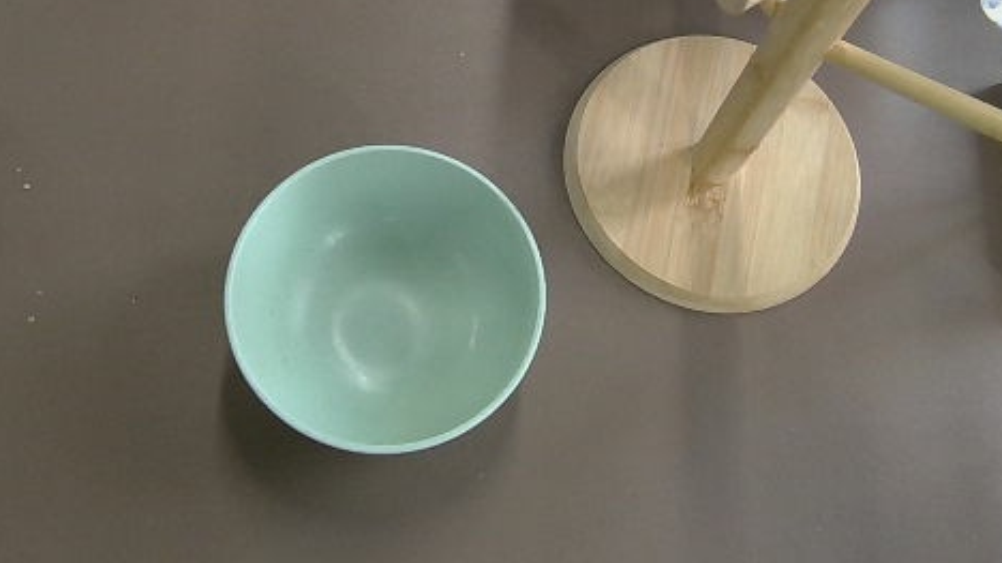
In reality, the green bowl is 13.3 centimeters wide.
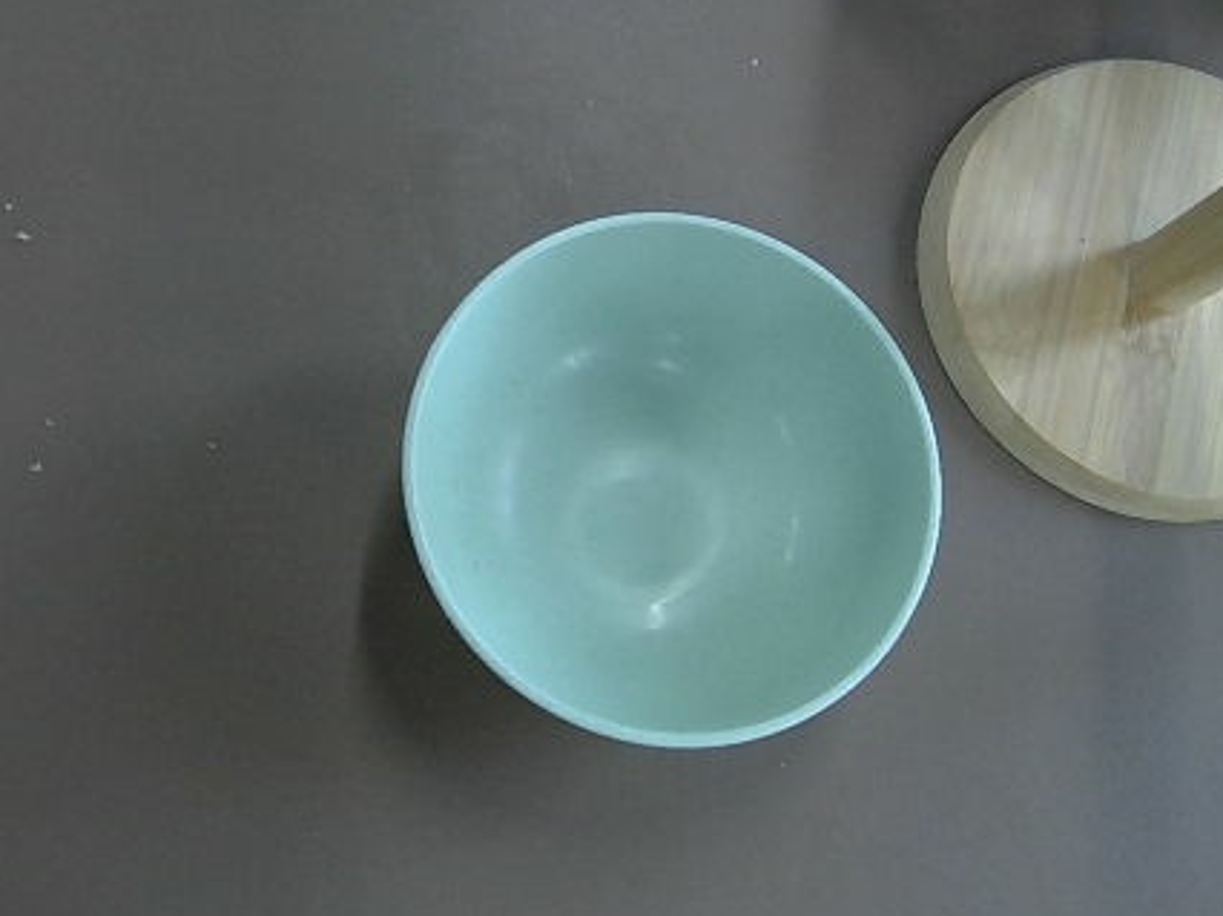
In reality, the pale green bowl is 13.3 centimeters wide.
